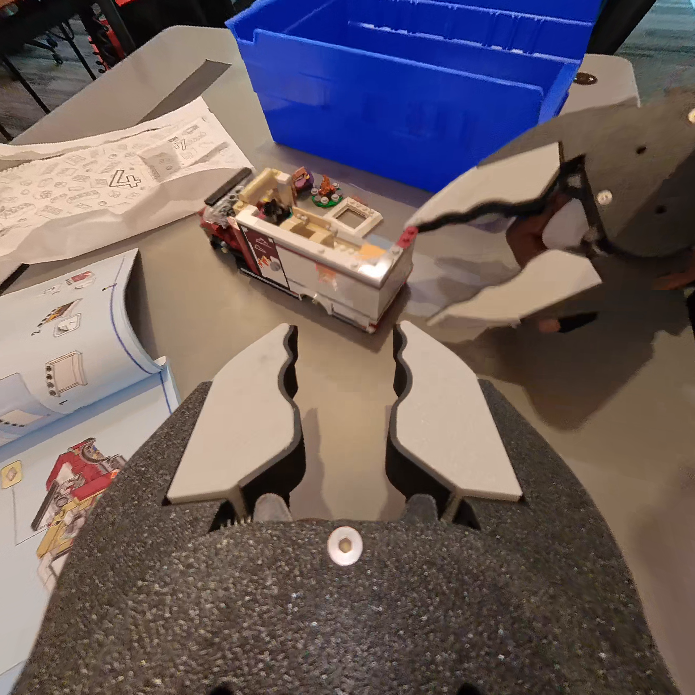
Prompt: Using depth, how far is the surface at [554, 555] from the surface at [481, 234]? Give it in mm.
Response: about 280 mm

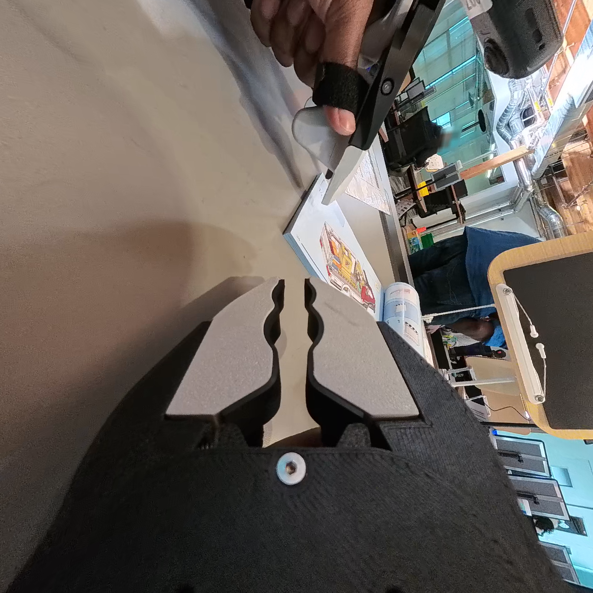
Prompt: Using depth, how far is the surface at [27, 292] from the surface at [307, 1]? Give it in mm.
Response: about 222 mm

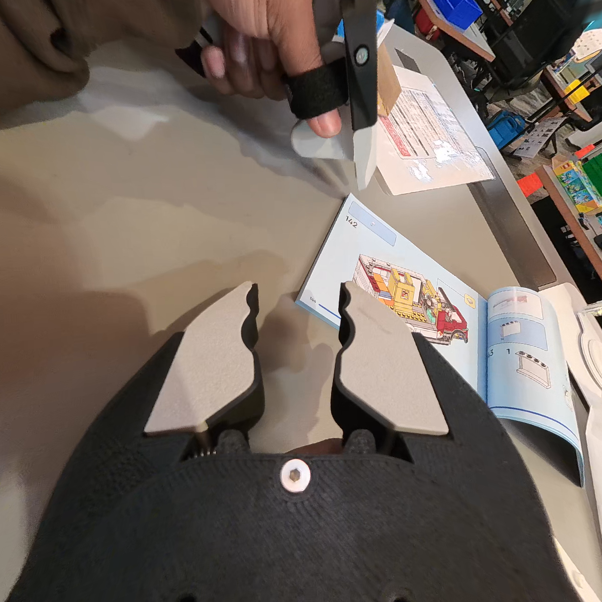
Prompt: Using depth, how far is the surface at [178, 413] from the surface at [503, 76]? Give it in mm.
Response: about 4300 mm

